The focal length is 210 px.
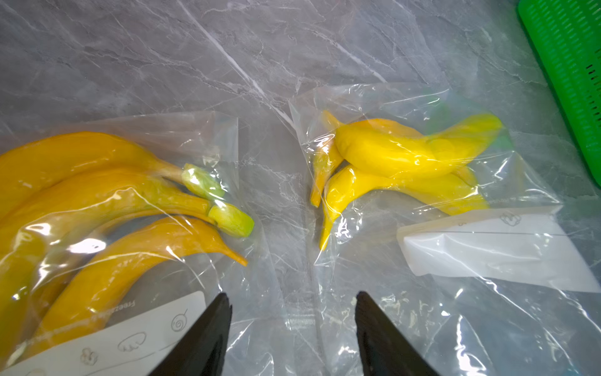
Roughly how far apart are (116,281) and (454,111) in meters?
0.379

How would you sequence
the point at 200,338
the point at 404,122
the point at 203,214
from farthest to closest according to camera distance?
the point at 404,122, the point at 203,214, the point at 200,338

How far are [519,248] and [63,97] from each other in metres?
0.402

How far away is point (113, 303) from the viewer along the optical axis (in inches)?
5.39

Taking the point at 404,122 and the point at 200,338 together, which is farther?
the point at 404,122

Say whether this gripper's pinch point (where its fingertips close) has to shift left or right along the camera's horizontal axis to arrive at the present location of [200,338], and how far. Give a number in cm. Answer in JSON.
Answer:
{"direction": "left", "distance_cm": 3.0}

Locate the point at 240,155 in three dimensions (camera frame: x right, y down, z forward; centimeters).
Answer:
(-5.4, -2.7, 21.3)

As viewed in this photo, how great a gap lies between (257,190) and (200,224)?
0.063 m

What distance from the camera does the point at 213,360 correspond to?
7.6cm

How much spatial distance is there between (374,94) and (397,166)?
0.117 meters

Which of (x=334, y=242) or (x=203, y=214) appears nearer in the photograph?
(x=203, y=214)

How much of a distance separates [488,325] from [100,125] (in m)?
0.425

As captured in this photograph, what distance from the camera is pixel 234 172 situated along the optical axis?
20.9 centimetres

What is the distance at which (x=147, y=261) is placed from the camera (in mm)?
148

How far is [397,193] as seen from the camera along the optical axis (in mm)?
232

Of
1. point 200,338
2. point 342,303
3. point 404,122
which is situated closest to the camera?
point 200,338

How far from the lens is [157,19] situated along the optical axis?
0.232m

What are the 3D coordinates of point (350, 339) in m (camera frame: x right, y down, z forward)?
(0.051, 0.133, 0.192)

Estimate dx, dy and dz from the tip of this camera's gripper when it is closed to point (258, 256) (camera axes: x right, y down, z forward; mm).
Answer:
(-33, 12, 99)

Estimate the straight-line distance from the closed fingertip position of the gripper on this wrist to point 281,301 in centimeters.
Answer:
10.7

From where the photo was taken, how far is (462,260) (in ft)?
0.527

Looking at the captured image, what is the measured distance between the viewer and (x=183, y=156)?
8.03 inches

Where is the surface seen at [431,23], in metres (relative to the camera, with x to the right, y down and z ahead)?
(0.195, -0.213, 0.299)

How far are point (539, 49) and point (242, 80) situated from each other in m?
0.431

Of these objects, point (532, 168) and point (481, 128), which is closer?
point (481, 128)

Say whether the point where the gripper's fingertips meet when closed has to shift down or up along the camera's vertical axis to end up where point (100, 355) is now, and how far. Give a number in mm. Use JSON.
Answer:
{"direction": "down", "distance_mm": 41}

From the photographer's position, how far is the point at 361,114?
0.810 ft
